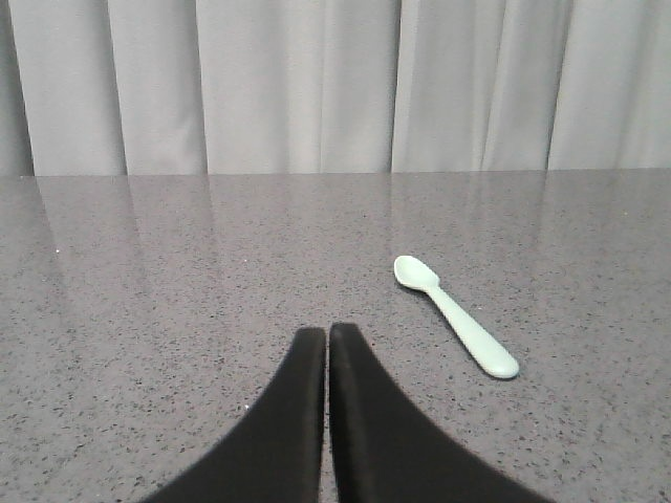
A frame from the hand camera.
**What depth would a depth sensor at the camera report for the mint-green spoon at (455, 313)?**
about 364mm

**Could you estimate how much farther the spot at (57, 113) is from the camera than the spot at (74, 445)?**
about 476mm

**What distance is the spot at (511, 265) from the camera at?**
about 459mm

**Which one is farther, camera-wise: the spot at (511, 350) or the spot at (373, 135)?**
the spot at (373, 135)

**checking depth order, the spot at (223, 162) or the spot at (82, 430) nearer the camera?**
the spot at (82, 430)

